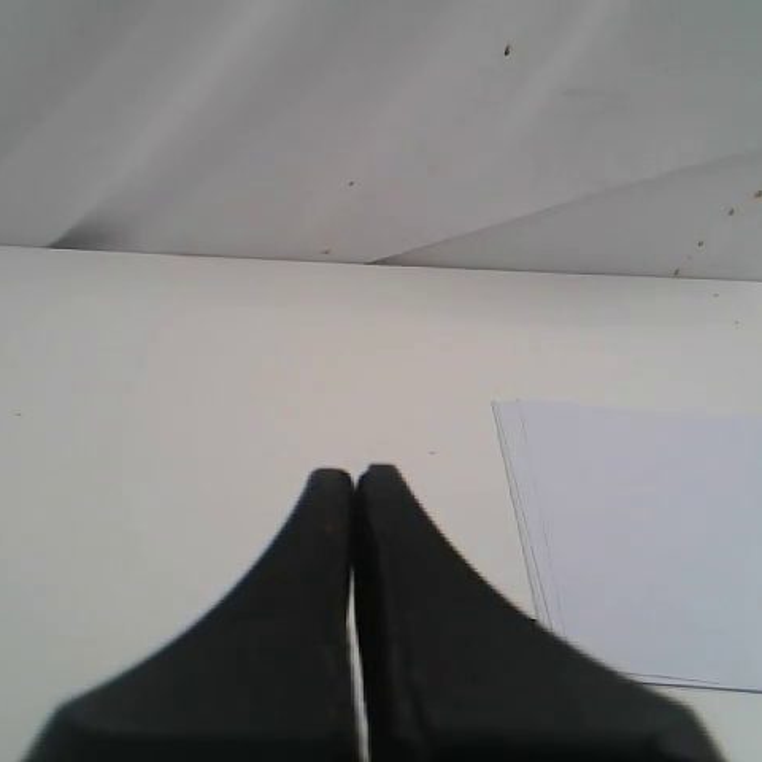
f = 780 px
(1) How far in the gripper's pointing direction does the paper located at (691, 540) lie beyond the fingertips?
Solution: 24.2 cm.
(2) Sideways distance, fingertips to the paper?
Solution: Right 17.4 cm.
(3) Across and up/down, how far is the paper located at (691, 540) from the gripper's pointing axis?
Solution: Right 17.4 cm / down 16.3 cm.
